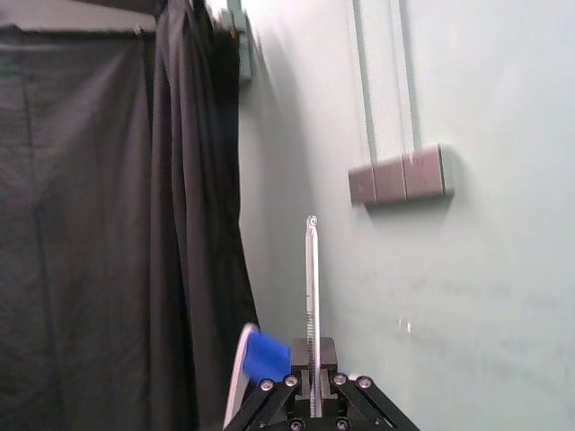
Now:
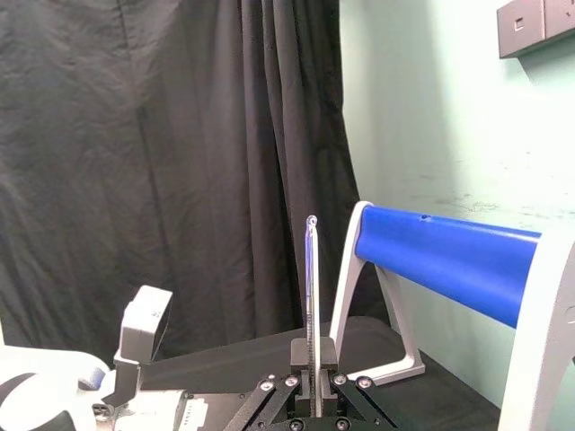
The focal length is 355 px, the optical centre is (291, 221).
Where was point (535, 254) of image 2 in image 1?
hidden
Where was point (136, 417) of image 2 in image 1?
out of view
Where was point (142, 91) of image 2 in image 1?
[43, 188]
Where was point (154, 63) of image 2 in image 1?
[60, 163]
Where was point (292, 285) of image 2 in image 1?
[189, 381]
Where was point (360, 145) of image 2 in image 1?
[255, 242]
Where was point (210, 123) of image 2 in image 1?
[114, 223]
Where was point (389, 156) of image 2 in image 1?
[279, 257]
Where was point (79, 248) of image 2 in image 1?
out of view
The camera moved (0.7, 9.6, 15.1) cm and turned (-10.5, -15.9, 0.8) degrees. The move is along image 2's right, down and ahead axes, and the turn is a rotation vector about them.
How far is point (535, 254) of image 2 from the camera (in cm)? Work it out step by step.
Match in image 1: hidden, so can't triangulate
Depth ~ 23.0 cm
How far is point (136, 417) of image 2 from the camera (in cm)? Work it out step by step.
Match in image 1: out of view, so can't triangulate
Depth ~ 30.4 cm
